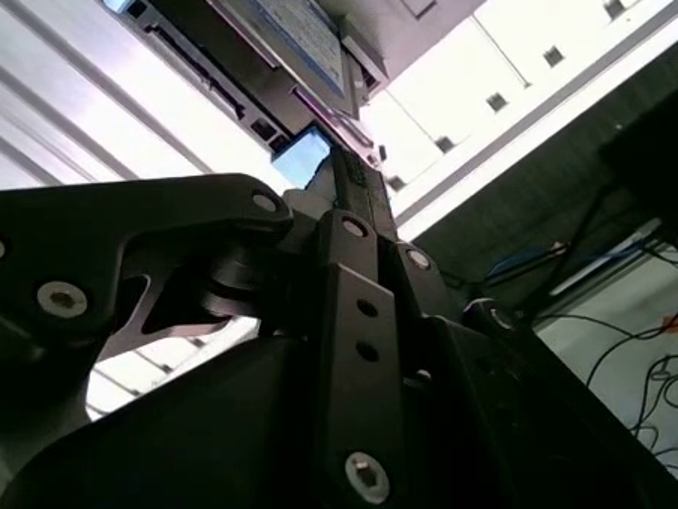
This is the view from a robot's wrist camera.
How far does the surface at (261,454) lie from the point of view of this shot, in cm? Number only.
7.1
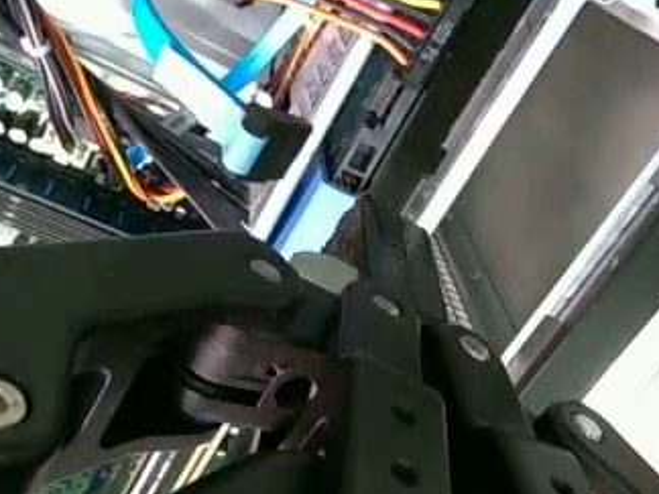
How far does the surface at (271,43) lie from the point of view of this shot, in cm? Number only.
29.4
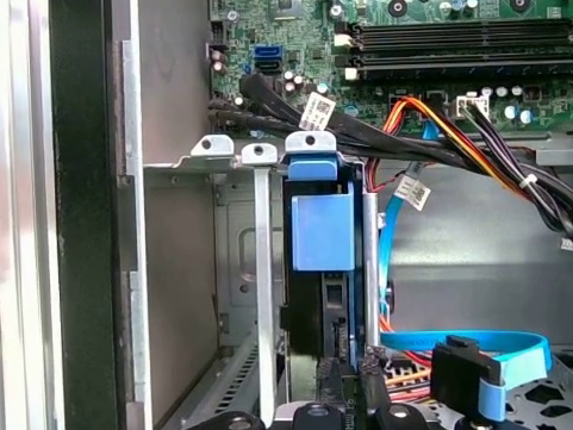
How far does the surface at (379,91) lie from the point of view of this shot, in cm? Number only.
27.9
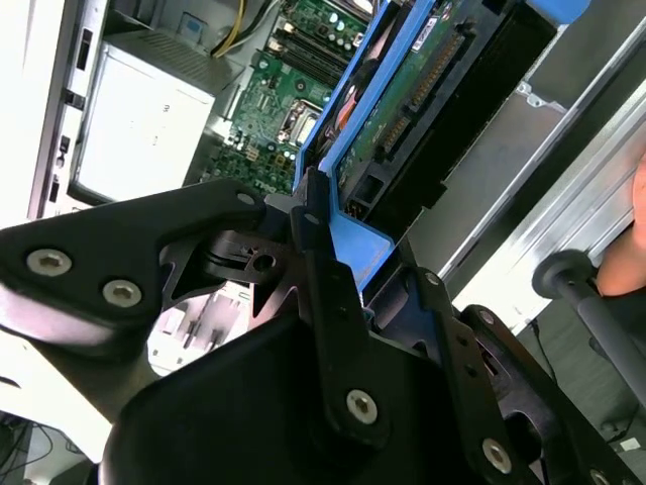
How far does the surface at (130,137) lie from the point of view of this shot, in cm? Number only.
30.0
